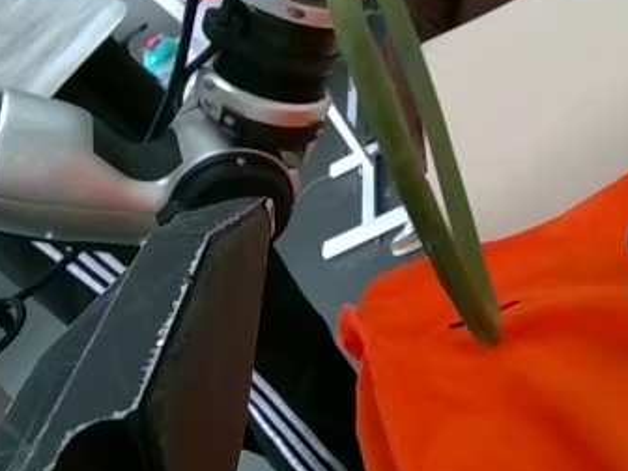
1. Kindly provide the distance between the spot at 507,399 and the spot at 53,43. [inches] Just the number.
29.6
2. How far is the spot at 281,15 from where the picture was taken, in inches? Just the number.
12.4
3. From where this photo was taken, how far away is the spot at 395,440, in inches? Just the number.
11.5
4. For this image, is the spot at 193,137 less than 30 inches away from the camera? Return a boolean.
true
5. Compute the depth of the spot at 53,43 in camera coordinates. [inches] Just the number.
34.7
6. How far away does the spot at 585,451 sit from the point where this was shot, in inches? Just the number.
10.5
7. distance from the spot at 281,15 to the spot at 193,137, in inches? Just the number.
3.0
